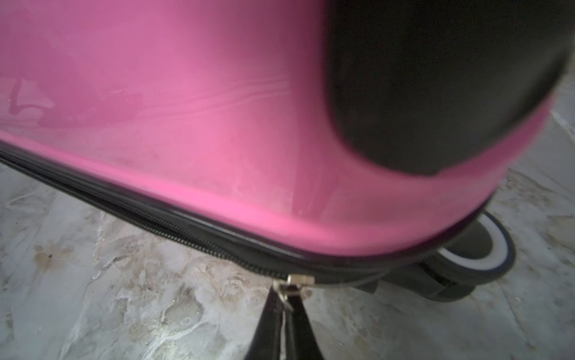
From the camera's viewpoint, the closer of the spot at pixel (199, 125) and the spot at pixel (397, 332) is the spot at pixel (199, 125).
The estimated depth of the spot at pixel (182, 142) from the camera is 6.9 centimetres.
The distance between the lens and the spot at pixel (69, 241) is 23.2 centimetres.
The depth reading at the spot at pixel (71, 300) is 19.6 centimetres.
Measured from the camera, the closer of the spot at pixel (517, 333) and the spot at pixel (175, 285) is the spot at pixel (517, 333).
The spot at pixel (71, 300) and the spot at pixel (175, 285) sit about 10.8 centimetres from each other.
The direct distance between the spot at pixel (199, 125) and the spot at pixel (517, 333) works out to 22.7 centimetres.
